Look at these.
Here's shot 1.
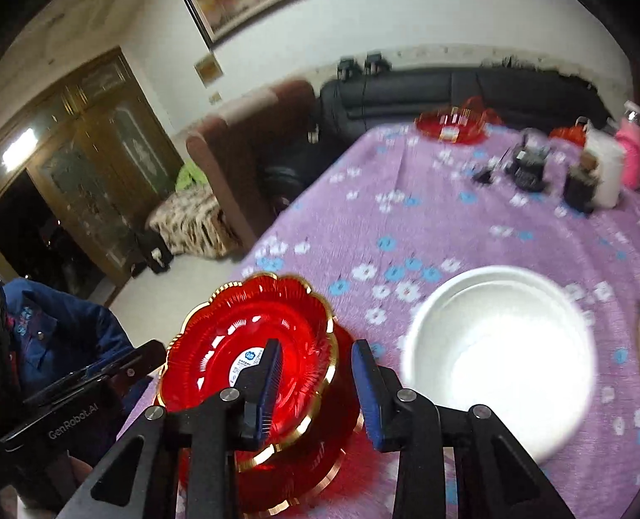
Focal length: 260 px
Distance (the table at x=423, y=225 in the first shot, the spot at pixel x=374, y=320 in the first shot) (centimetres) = 15.1
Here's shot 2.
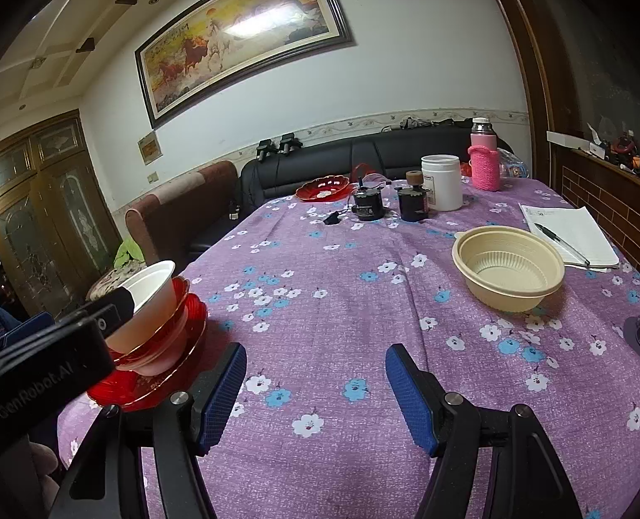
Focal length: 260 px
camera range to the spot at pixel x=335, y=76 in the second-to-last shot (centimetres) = 146.6
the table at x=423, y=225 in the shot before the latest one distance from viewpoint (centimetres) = 31.2
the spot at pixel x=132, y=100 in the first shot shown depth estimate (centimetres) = 200.9
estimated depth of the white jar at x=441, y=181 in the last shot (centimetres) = 45.2
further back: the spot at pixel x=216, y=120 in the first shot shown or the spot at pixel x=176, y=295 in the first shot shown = spot at pixel x=176, y=295 in the first shot shown
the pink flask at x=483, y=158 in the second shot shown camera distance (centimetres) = 49.3
